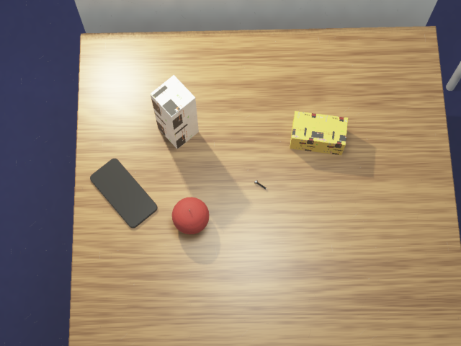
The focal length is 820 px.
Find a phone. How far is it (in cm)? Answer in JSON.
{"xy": [123, 192], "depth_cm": 183.9}
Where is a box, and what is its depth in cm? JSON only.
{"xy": [175, 112], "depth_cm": 169.5}
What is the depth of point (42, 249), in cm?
257.7
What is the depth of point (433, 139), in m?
1.89
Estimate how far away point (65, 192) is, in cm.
263.7
